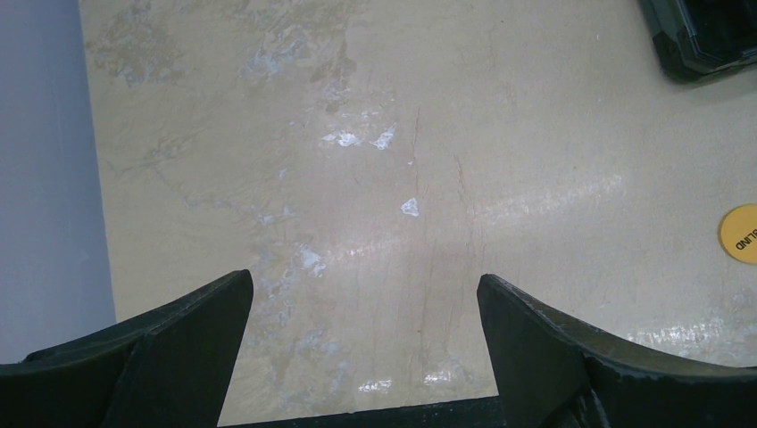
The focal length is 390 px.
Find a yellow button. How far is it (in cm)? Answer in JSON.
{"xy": [739, 220], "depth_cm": 31.1}
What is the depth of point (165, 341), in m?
0.089
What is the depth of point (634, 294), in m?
0.324
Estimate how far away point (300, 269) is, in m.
0.380
